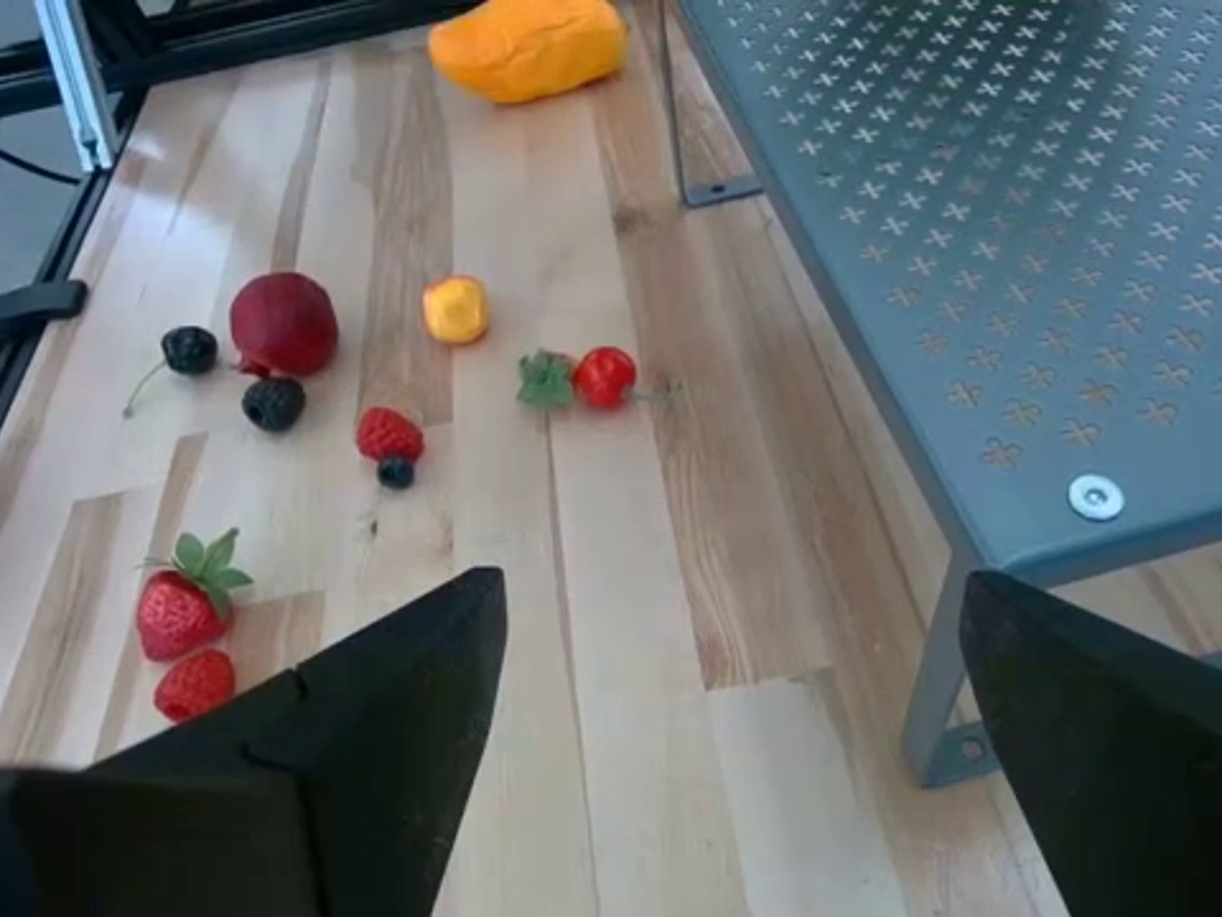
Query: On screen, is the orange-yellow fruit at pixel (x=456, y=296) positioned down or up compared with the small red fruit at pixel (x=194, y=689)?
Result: up
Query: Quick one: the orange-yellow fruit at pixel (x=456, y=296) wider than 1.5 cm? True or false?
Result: true
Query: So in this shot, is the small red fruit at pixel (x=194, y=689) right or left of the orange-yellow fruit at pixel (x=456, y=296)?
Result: left
